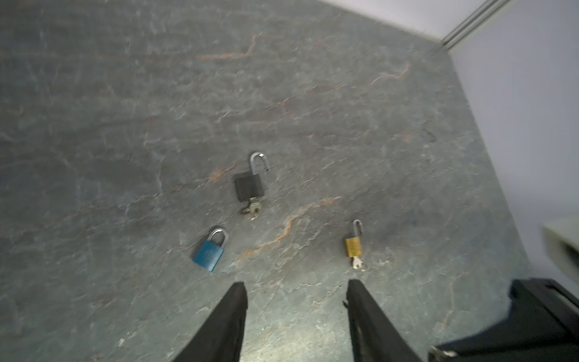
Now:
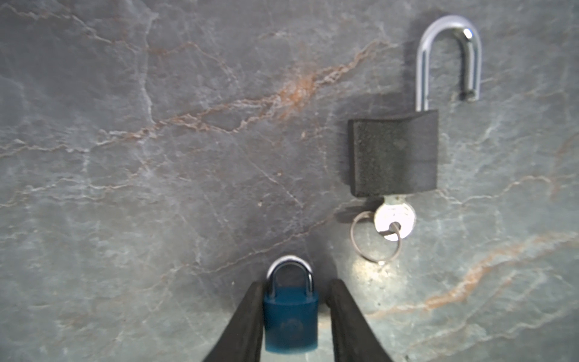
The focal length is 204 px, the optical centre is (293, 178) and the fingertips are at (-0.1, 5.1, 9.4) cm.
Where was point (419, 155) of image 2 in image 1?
[256, 185]
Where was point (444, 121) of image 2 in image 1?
[264, 177]
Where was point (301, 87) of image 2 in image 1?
[218, 173]
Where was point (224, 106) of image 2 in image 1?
[191, 181]
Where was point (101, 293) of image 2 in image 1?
[124, 276]
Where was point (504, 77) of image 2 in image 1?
[276, 165]
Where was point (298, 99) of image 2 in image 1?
[218, 176]
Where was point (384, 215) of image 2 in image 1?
[252, 207]
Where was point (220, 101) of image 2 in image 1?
[189, 180]
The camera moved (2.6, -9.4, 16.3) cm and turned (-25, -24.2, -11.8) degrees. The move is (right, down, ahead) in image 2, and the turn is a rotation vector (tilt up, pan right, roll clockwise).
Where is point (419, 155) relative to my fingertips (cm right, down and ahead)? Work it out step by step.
Same point in image 1: (256, 185)
Lens distortion: small
With the camera's turn undone = (256, 185) rotated by (25, 24.2, 11.8) degrees = (355, 91)
Shift in x = 355 − 419 = -64 px
Pixels from centre = 355 − 293 = 62 px
Depth = (focal length × move right − pixels from centre × move ahead) ÷ shift = (204 × 2.6 − 62 × 16.3) ÷ (-64) = (530.4 − 1010.6) ÷ (-64) = -480.2 ÷ (-64) = 7.5 cm
Right of the camera = (x − centre x) × depth ÷ focal length = (419 − 293) × 7.5 ÷ 204 = 4.6 cm
Down from the camera = (y − centre y) × depth ÷ focal length = (155 − 178) × 7.5 ÷ 204 = -0.8 cm
Offset = (right, down, depth) − fingertips = (4.6, -0.8, 7.5) − (-0.1, 5.1, 9.4) = (4.7, -5.9, -1.9) cm
Between the fingers? no
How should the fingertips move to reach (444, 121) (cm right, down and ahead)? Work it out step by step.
Same point in image 1: (264, 177)
Lens distortion: small
With the camera's turn undone = (264, 177) rotated by (25, 24.2, 11.8) degrees = (366, 82)
Shift in x = 366 − 444 = -78 px
Pixels from centre = 366 − 293 = 73 px
Depth = (focal length × move right − pixels from centre × move ahead) ÷ shift = (204 × 2.6 − 73 × 16.3) ÷ (-78) = (530.4 − 1189.9) ÷ (-78) = -659.5 ÷ (-78) = 8.5 cm
Right of the camera ≈ 6.3 cm
Down from the camera ≈ -2.2 cm
Offset = (right, down, depth) − fingertips = (6.3, -2.2, 8.5) − (-0.1, 5.1, 9.4) = (6.4, -7.3, -0.9) cm
Between the fingers? no
